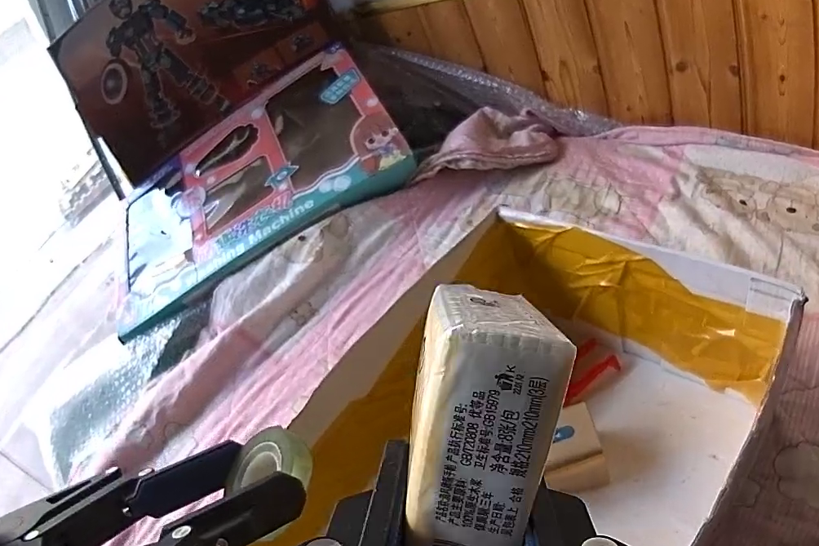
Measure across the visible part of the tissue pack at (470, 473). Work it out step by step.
Actual size ~ 2.4 cm
Edges: (408, 462), (540, 486)
Size in pixels = sqrt((540 - 408)**2 + (486 - 462)**2) = 134 px
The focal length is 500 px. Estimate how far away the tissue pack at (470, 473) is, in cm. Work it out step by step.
Distance from the camera = focal length * actual size / size in pixels = 500 * 2.4 / 134 = 9.0 cm
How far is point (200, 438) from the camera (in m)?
0.480
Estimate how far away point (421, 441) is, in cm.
8.6
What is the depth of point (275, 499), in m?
0.162
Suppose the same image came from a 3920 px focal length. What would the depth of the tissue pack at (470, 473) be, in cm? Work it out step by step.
Distance from the camera = focal length * actual size / size in pixels = 3920 * 2.4 / 134 = 70.2 cm
